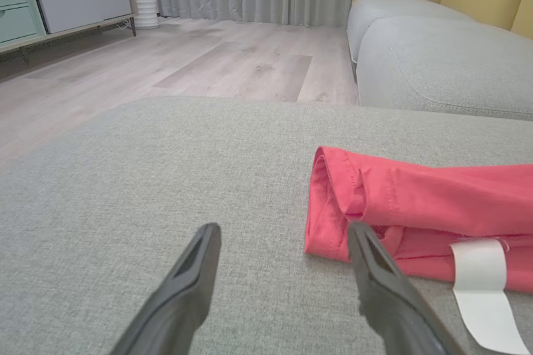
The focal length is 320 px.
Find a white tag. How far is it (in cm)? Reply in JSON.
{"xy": [479, 253], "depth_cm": 16.7}
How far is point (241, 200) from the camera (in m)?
0.223
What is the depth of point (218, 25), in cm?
306.9
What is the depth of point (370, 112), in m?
0.375
